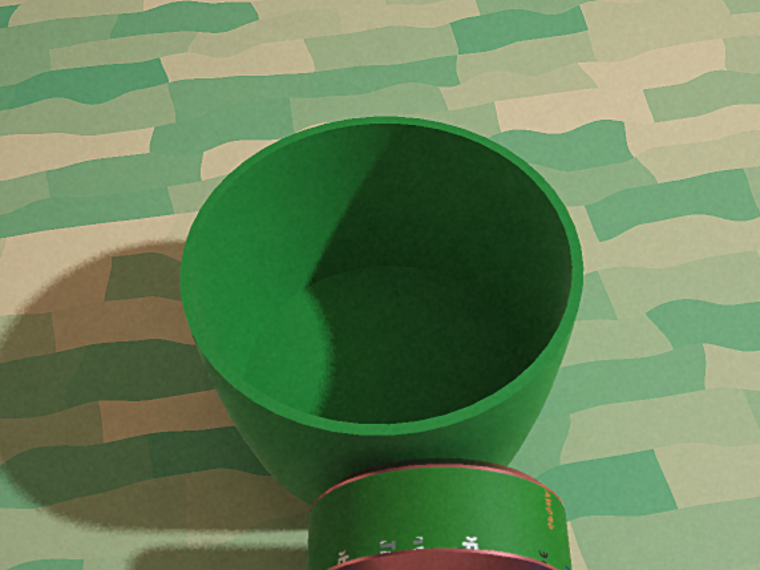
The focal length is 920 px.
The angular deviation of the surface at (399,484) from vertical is 74 deg.
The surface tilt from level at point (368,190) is 86 deg.
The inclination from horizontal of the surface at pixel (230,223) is 88 deg.
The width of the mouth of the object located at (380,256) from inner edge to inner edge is 13.0 cm.
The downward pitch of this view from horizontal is 53 deg.
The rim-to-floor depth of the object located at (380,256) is 7.9 cm.
